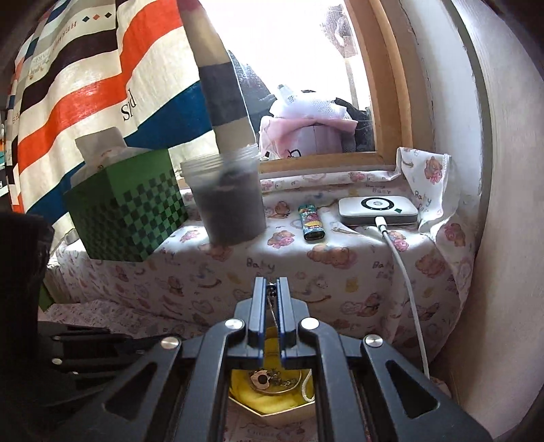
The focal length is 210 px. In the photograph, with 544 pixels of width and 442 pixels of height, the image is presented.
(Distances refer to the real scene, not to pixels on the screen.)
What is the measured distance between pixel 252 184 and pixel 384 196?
6.93 inches

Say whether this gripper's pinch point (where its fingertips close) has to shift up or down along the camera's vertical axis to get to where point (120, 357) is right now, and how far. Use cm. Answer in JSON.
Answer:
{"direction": "down", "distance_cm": 4.9}

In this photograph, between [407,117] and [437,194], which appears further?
[407,117]

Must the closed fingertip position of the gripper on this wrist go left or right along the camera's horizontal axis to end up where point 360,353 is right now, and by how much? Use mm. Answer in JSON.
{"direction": "right", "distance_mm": 33}

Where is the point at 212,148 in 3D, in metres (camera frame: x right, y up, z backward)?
(-0.071, 0.099, -0.235)

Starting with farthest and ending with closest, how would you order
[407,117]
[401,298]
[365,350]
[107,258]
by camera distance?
[107,258]
[407,117]
[401,298]
[365,350]

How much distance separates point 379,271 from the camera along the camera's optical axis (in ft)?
0.635

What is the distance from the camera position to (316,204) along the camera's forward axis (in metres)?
0.280

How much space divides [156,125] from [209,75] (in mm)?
150

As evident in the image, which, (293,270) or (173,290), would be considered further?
(173,290)

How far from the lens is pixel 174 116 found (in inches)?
8.55

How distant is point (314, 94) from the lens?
12.06 inches

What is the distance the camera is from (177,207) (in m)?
0.314

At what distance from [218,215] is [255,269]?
0.072 m

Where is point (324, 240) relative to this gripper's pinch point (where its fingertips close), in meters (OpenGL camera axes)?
(0.053, 0.025, -0.078)

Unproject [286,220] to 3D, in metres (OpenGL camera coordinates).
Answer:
(0.020, 0.012, -0.268)

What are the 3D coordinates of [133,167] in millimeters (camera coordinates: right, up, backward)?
(-178, 81, -218)

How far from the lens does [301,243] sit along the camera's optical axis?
211 millimetres

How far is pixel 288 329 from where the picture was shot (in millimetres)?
75

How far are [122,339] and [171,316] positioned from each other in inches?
8.69

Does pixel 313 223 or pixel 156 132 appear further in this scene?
pixel 156 132

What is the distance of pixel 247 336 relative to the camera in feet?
0.240

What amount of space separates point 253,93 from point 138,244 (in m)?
0.410

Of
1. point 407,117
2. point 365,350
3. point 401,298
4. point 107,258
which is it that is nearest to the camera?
point 365,350

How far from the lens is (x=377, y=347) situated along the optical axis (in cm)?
6.0

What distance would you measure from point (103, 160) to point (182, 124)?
4.49 inches

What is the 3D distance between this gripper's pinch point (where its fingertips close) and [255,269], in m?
0.088
